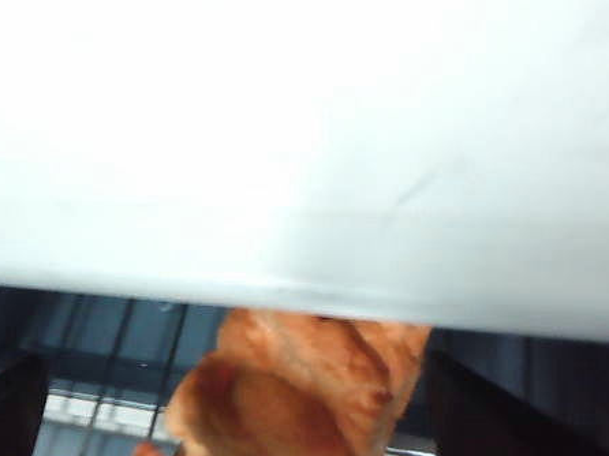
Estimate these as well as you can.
Left or right of the claw is the bread?
right
Teleop check: in the wrist view, should I jog up or down to line up with the bread, and how far (meters)? A rough figure will do. Leave out the unit. Positive means down.
+0.03
Compute the distance along the gripper's forward axis from the finger tips to the bread. Give it in meters. A rough figure will do. Leave out the unit.
0.02
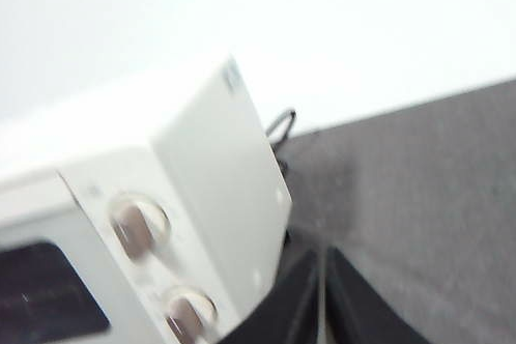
Left or right of the claw is the knob at pixel (139,220)?
left
Compute the distance along the gripper's forward axis from the finger tips to the knob at pixel (139,220). Give it in meters. A rough figure will do. Leave out the unit.
0.15
